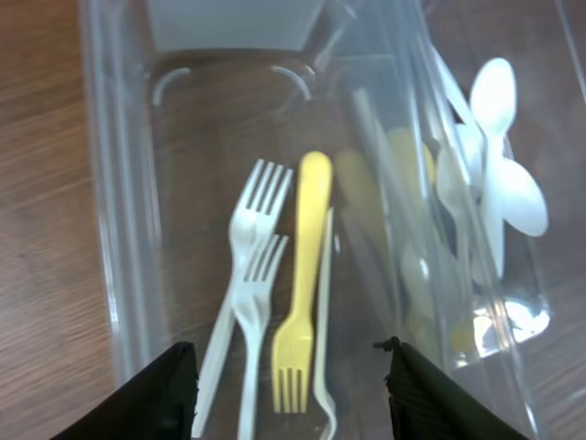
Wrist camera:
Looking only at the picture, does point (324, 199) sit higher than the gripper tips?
yes
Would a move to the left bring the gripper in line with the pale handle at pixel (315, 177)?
no
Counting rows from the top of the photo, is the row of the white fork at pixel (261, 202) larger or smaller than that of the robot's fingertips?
smaller
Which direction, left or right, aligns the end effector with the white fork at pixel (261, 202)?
left
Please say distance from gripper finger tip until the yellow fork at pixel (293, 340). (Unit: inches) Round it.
about 6 inches
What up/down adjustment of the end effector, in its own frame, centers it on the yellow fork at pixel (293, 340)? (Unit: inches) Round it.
down 4 inches
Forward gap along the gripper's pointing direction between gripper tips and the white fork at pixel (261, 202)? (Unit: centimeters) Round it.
about 16 centimeters
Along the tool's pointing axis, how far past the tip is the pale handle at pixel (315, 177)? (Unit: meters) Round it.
about 0.17 meters
